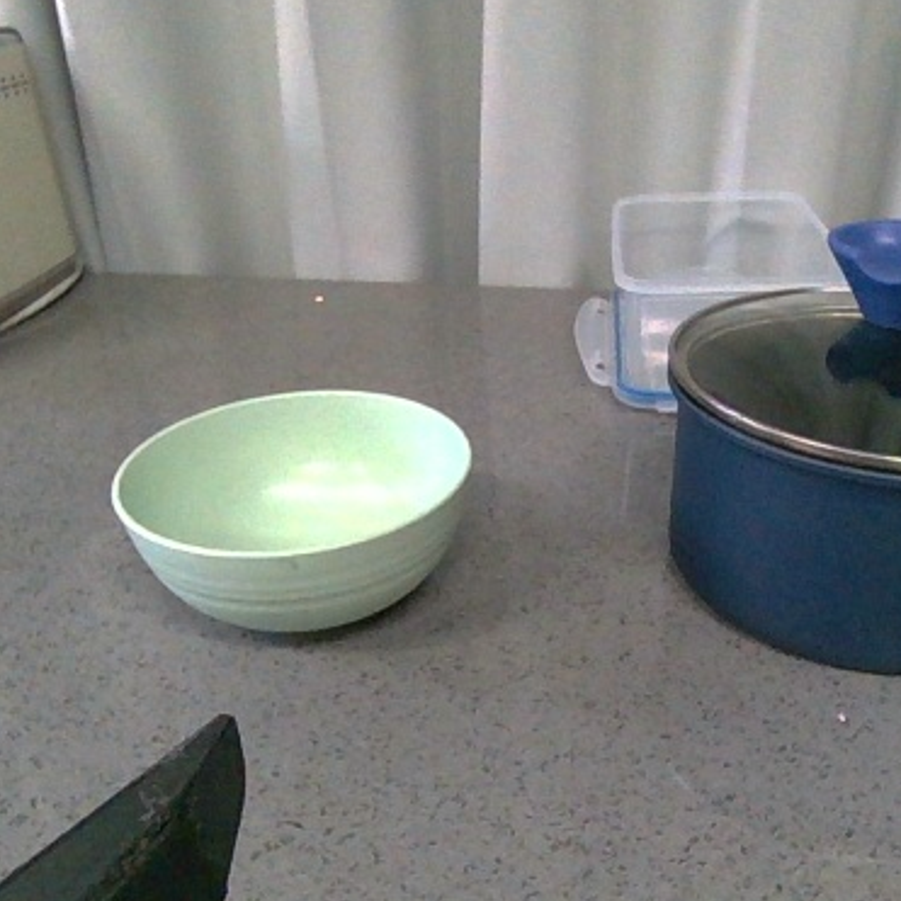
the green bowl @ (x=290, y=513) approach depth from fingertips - 11 in
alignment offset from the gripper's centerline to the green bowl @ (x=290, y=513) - left: 5 in, then down: 5 in
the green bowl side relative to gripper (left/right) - left
